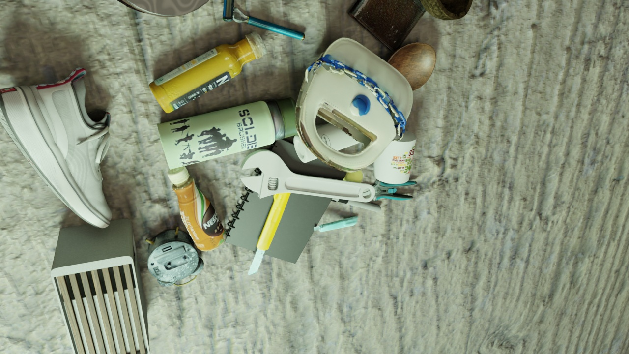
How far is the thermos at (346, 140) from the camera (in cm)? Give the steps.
Edges: (298, 158), (411, 133)
Actual size parallel to the image plane ≈ 21.4 cm
Size in the image = sqrt((411 - 298)^2 + (158 - 133)^2) = 116 px
Focal length ≈ 450 px
Distance = focal length * actual size / size in the image = 450 * 21.4 / 116 = 83.0 cm
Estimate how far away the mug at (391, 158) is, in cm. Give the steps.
Edges: (406, 131), (406, 182)
Actual size parallel to the image plane ≈ 10.1 cm
Size in the image = 182 - 131 = 51 px
Distance = focal length * actual size / size in the image = 450 * 10.1 / 51 = 89.1 cm
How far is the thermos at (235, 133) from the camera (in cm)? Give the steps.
Edges: (161, 146), (294, 115)
Actual size parallel to the image plane ≈ 22.9 cm
Size in the image = sqrt((294 - 161)^2 + (146 - 115)^2) = 137 px
Distance = focal length * actual size / size in the image = 450 * 22.9 / 137 = 75.2 cm
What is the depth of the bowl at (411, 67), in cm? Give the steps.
Edges: (398, 49), (427, 81)
Actual size parallel to the image plane ≈ 8.0 cm
Size in the image = sqrt((427 - 398)^2 + (81 - 49)^2) = 43 px
Distance = focal length * actual size / size in the image = 450 * 8.0 / 43 = 83.7 cm
